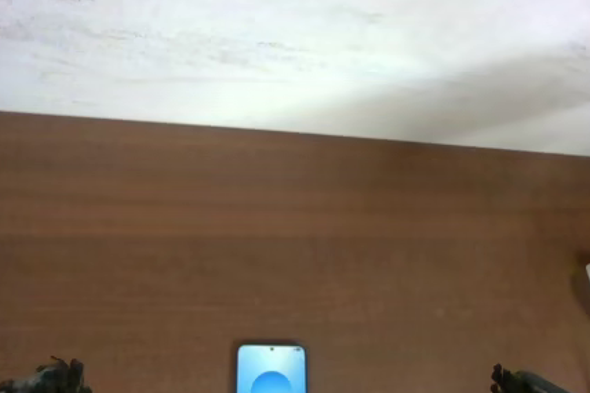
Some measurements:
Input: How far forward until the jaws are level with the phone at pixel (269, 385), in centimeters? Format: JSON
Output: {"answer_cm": 27.5}
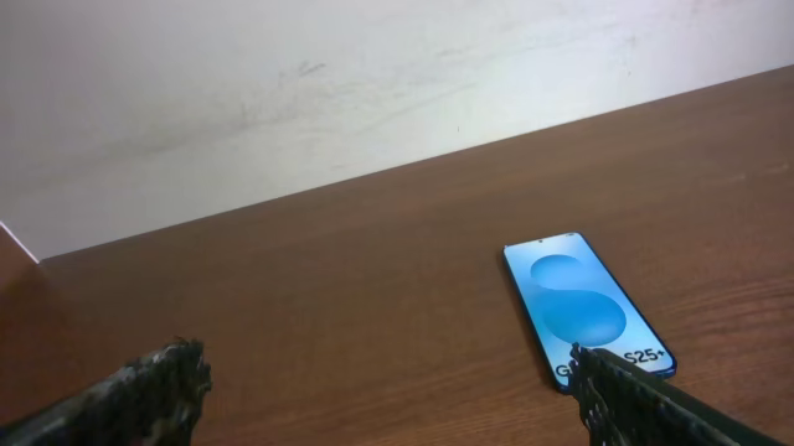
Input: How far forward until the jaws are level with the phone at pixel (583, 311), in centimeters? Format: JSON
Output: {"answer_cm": 17.2}
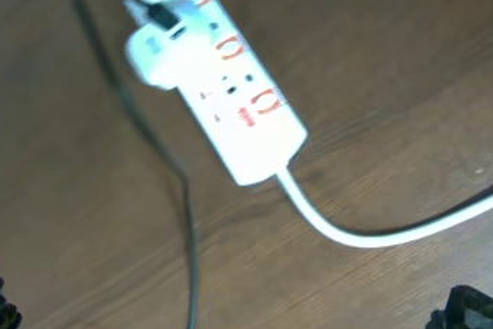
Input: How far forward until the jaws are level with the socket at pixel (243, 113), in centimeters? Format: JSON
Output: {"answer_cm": 27.4}
